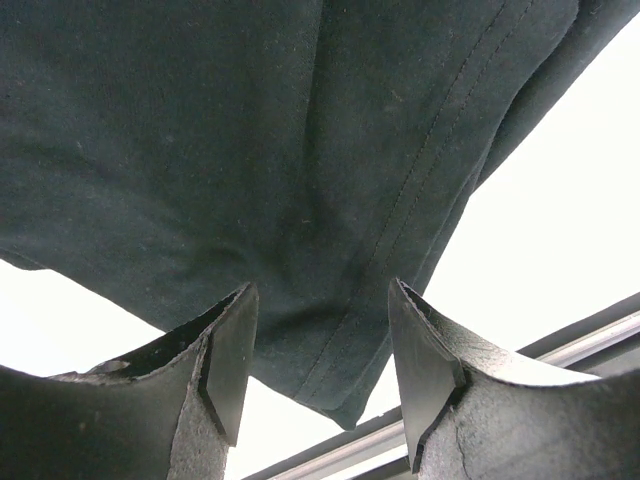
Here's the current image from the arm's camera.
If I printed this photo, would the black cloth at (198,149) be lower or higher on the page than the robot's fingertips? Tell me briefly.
The black cloth at (198,149) is higher in the photo.
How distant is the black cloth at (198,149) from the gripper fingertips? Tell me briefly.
Estimated at 69 millimetres.
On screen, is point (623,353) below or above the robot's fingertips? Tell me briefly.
Point (623,353) appears below the robot's fingertips in the image.
